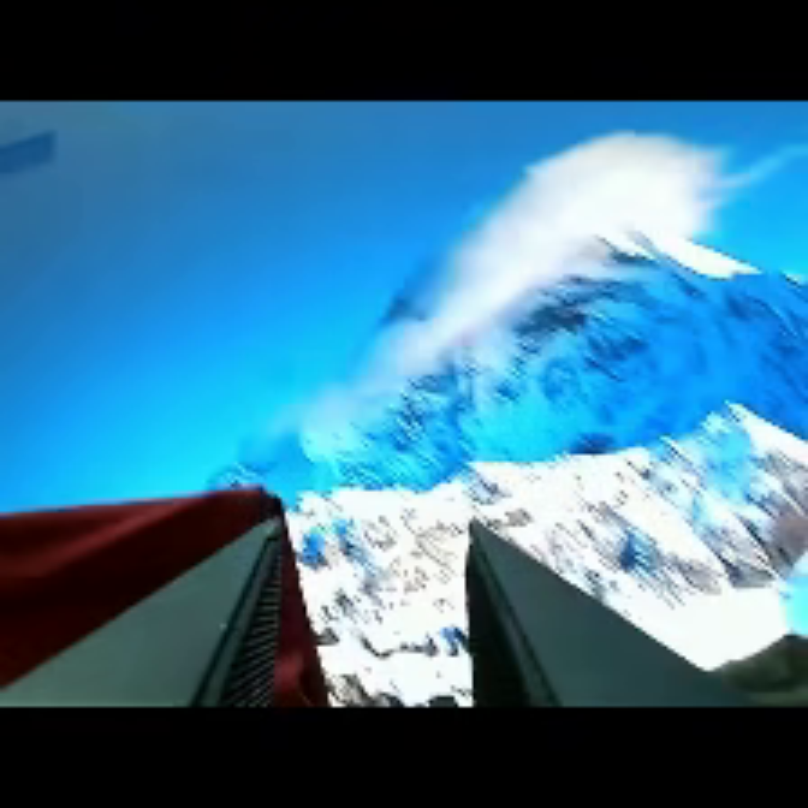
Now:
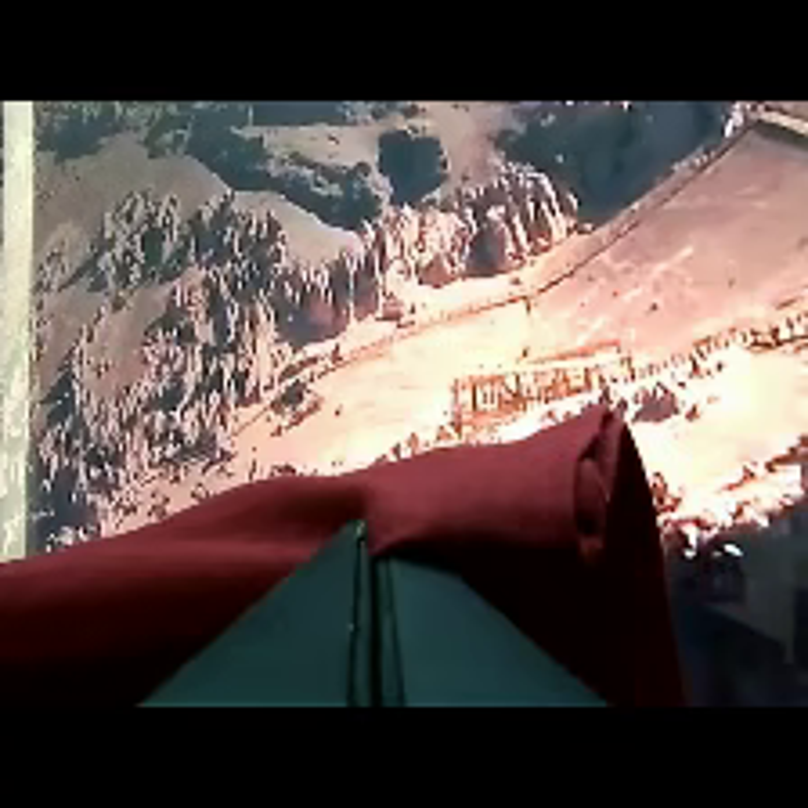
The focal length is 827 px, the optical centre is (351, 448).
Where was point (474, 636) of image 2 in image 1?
on the gripper
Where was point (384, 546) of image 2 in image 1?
on the gripper
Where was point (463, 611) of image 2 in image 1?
on the gripper
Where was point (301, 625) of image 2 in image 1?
on the gripper
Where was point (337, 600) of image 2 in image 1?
on the gripper
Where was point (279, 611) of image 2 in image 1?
on the gripper
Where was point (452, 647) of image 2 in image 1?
on the gripper
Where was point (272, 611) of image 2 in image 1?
on the gripper
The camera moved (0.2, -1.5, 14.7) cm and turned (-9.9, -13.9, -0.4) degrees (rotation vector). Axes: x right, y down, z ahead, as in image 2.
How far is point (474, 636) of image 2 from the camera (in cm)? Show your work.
Match in image 1: it moves with the camera, so can't triangulate
Depth by eye ≈ 11.4 cm
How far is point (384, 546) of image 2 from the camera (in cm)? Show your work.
Match in image 1: it moves with the camera, so can't triangulate
Depth by eye ≈ 14.9 cm
